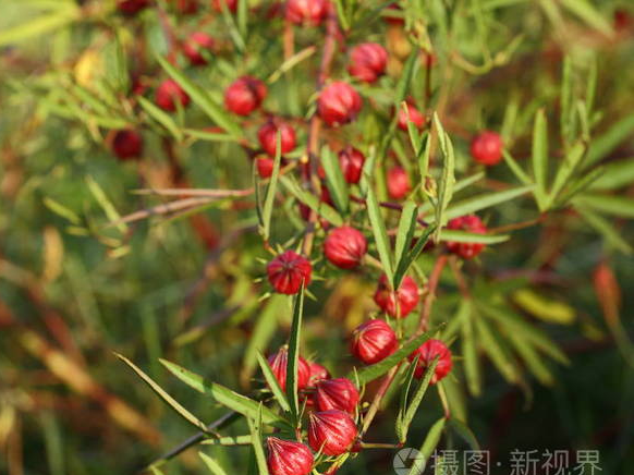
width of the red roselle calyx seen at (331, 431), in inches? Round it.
1in
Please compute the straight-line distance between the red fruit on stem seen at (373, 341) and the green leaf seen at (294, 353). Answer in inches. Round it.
2in
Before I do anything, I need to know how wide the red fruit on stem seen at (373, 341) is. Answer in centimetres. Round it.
2cm
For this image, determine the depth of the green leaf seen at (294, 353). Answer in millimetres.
563mm
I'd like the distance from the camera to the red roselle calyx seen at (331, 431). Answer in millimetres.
559mm
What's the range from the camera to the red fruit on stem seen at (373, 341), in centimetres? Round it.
60cm
